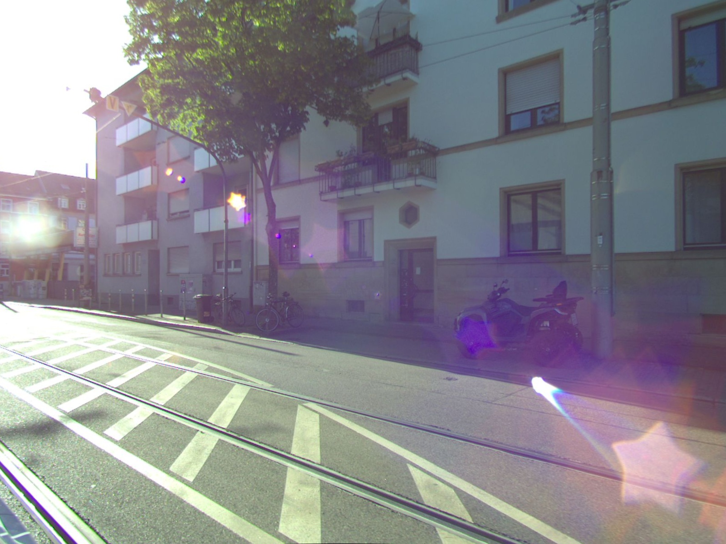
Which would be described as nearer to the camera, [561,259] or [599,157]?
[599,157]

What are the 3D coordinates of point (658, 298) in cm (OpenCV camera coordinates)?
(617, 53, 977)

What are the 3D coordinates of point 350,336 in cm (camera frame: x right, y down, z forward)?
(-35, 177, 1277)

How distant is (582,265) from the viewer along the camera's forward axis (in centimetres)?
1070

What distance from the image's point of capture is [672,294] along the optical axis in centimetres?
963

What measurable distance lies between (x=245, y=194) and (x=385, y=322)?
1226 centimetres

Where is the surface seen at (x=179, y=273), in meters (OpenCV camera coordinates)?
(-9.29, 0.07, 22.50)

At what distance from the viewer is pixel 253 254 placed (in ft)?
60.5

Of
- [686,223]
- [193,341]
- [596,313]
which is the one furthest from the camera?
[193,341]

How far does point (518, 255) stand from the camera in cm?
1190

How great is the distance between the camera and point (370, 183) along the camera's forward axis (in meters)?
14.6

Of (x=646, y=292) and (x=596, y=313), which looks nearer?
(x=596, y=313)

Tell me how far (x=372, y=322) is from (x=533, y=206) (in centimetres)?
588

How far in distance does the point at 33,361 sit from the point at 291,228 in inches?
397

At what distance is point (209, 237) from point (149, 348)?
11220mm

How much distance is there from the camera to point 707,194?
386 inches

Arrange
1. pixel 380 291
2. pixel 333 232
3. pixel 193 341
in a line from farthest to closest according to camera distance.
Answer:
pixel 333 232 > pixel 380 291 > pixel 193 341

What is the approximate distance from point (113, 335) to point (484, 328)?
10.2 m

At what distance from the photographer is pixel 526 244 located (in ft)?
39.8

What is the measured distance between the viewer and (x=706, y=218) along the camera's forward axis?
384 inches

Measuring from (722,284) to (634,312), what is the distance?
158 centimetres

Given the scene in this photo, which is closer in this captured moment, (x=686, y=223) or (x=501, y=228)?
(x=686, y=223)

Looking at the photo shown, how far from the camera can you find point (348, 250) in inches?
615
